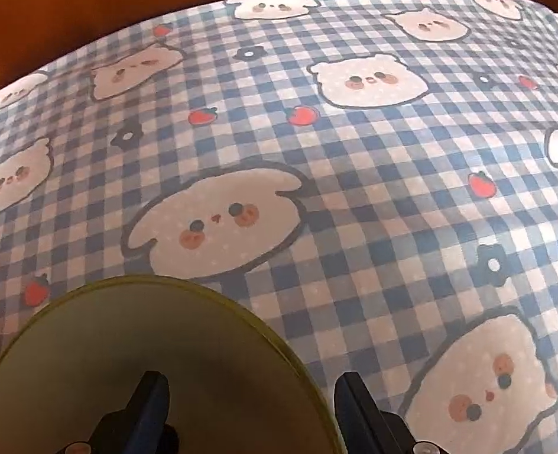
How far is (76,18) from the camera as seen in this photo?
351 mm

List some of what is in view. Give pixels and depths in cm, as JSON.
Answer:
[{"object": "olive-green plate", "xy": [194, 344], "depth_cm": 10.9}]

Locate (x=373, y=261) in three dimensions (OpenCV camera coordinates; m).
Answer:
(0.055, 0.019, 0.206)

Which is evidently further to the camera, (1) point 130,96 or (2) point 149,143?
(1) point 130,96

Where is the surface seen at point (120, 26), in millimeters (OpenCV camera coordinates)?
(-193, -267, 386)

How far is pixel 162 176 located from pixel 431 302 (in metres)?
0.195

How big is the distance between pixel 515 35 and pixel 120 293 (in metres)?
0.545

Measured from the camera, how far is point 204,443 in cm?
10.6

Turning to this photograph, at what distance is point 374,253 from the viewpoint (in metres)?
0.209

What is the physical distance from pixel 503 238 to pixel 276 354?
0.192 m

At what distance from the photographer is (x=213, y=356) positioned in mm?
107

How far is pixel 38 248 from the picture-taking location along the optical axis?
0.227 m

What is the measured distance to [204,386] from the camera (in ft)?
0.355

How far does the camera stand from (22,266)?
0.723ft

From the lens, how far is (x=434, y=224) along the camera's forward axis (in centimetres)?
21.8

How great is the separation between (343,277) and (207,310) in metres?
0.113

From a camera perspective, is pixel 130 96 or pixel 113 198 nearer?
pixel 113 198

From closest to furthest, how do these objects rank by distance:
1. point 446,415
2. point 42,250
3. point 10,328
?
point 446,415, point 10,328, point 42,250
